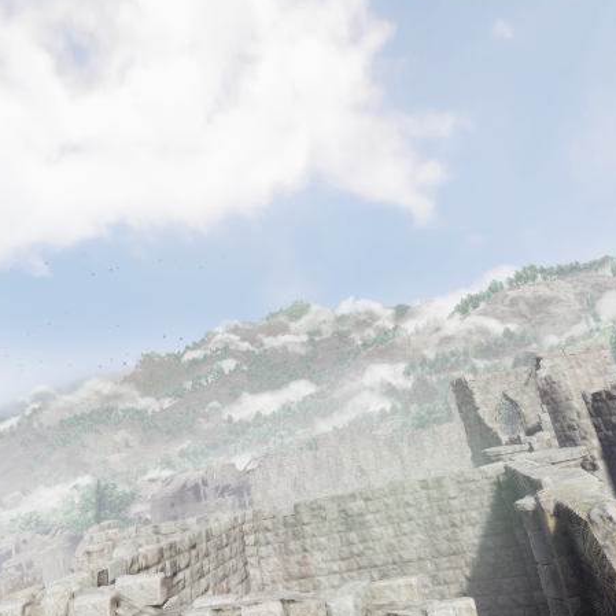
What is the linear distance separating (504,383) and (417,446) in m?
25.8

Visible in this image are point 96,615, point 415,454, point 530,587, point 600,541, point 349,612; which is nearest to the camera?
point 349,612

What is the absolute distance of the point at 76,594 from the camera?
6.53 m

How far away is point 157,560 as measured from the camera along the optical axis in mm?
9973

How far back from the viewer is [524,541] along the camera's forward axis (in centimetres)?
1255

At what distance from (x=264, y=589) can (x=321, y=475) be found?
4014 centimetres

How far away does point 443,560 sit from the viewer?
1324cm

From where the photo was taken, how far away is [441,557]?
13265 mm

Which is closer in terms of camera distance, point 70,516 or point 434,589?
point 434,589

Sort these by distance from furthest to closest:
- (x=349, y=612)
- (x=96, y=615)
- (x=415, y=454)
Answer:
(x=415, y=454)
(x=96, y=615)
(x=349, y=612)

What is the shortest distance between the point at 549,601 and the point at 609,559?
2918 millimetres

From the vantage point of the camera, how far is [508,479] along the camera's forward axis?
1299 centimetres

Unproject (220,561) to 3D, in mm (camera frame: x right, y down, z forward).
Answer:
(-2633, 7739, 12750)

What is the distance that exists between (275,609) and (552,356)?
2072 cm

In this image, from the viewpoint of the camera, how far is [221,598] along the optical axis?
6042mm

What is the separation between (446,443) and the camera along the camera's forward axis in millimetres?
48618

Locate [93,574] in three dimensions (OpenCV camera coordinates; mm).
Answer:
(-4064, 5126, 8090)

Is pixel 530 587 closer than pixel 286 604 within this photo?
No

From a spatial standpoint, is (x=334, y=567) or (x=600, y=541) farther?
(x=334, y=567)

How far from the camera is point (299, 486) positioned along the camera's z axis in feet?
207

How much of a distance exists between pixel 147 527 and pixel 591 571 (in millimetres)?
14468

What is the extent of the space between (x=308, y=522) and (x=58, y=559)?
6970 cm

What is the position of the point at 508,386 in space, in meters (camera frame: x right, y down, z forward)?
(12.47, 5.07, 26.71)
